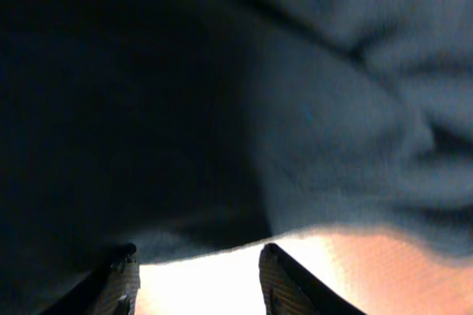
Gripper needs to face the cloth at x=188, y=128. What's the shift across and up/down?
Left: 0.3 cm / up: 3.9 cm.
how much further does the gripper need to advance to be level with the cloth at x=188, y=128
1.8 cm.
